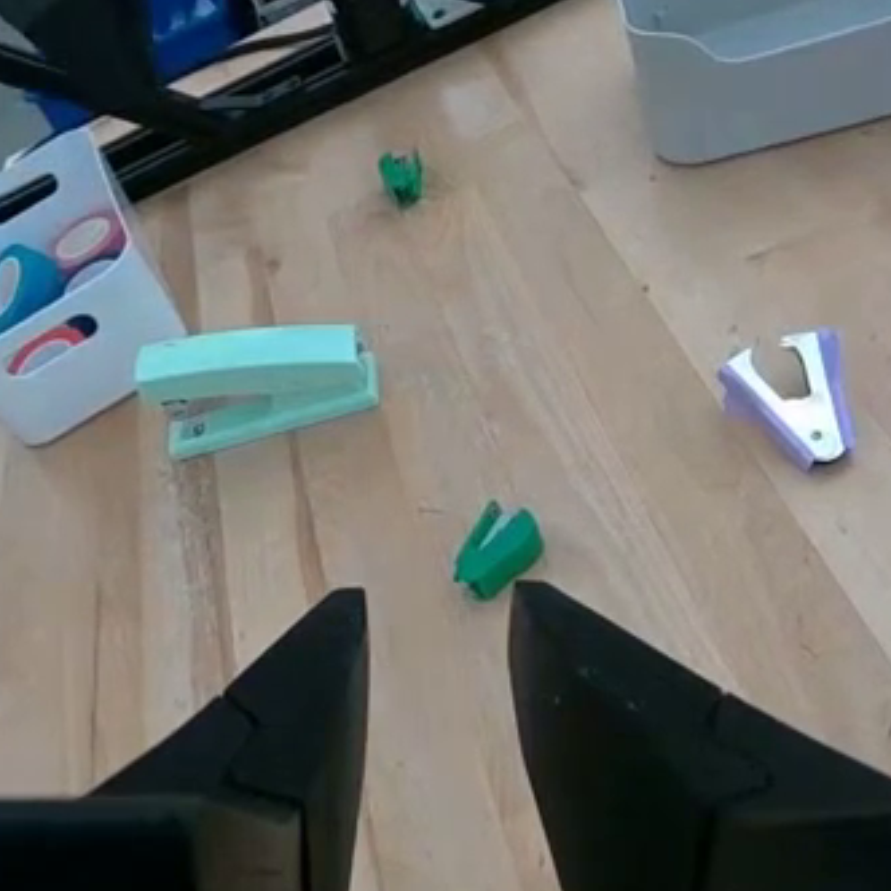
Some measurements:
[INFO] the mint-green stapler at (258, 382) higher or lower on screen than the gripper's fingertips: Higher
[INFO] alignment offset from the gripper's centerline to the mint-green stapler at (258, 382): 56 millimetres to the left, 55 millimetres down
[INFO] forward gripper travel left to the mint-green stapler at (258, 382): 321 millimetres
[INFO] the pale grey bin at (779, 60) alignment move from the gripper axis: 190 millimetres to the right, 94 millimetres up
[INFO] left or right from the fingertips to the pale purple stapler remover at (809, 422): Right
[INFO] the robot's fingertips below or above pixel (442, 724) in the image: Above
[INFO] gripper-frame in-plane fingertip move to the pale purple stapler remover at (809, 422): 165 millimetres to the right, 44 millimetres down
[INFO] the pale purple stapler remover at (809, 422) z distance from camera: 332 millimetres
